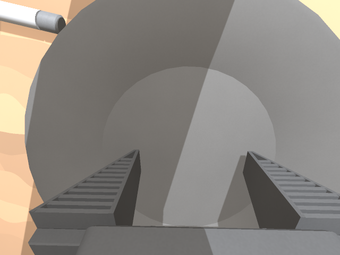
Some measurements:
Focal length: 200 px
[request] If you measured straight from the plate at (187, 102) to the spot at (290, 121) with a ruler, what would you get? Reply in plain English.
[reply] Roughly 5.7 cm.
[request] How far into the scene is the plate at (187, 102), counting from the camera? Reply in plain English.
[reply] Roughly 11.6 cm from the viewpoint.
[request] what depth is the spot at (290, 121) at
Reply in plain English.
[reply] Approximately 11.2 cm.
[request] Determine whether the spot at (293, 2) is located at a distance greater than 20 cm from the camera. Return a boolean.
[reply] False
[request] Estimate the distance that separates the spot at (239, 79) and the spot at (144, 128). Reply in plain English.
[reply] 6.0 cm or so.
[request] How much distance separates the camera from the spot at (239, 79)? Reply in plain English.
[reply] That's 11.0 cm.
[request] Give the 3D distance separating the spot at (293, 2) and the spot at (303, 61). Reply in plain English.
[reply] The distance is about 2.6 cm.
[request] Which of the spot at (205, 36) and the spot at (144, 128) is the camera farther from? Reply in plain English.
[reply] I'd go with the spot at (144, 128).
